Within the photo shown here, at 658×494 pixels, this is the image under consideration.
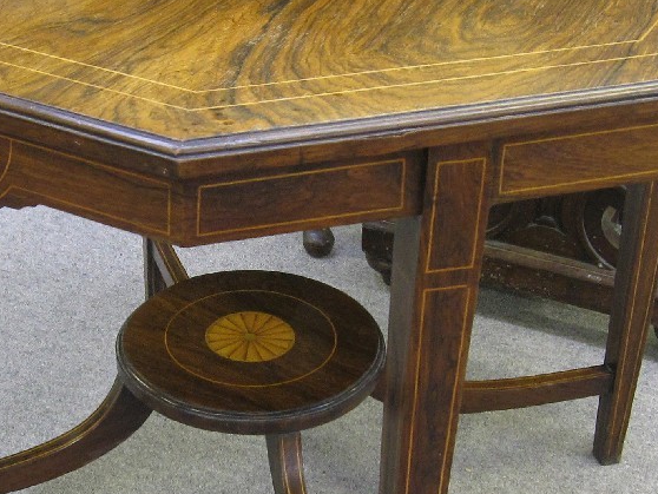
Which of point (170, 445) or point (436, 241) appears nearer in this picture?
point (436, 241)

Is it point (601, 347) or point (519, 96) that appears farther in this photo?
point (601, 347)

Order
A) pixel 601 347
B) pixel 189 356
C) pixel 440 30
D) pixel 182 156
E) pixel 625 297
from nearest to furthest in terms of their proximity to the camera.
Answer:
pixel 182 156 → pixel 440 30 → pixel 189 356 → pixel 625 297 → pixel 601 347

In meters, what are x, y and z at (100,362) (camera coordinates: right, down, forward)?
(-0.37, 0.19, 2.06)

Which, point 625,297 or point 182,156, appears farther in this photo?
point 625,297

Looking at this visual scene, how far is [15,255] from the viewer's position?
7.62ft

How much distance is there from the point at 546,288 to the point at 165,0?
3.77 feet

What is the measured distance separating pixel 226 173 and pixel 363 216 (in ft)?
0.40

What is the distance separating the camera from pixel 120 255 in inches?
92.0

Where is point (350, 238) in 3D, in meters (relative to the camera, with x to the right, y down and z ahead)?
(0.04, -0.02, 2.47)

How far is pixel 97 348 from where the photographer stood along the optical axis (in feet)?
6.87

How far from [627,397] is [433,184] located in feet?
3.08

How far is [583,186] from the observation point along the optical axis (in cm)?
108

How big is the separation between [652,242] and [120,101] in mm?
954

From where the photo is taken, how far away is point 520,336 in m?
2.19

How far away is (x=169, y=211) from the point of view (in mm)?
1009

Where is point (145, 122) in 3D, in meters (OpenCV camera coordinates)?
(-0.14, -0.09, 0.97)

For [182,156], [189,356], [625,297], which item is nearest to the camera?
[182,156]

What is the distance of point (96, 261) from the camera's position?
2.32 metres

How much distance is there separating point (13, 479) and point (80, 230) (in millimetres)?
859

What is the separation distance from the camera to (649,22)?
115cm

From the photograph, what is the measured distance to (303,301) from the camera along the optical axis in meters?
1.64
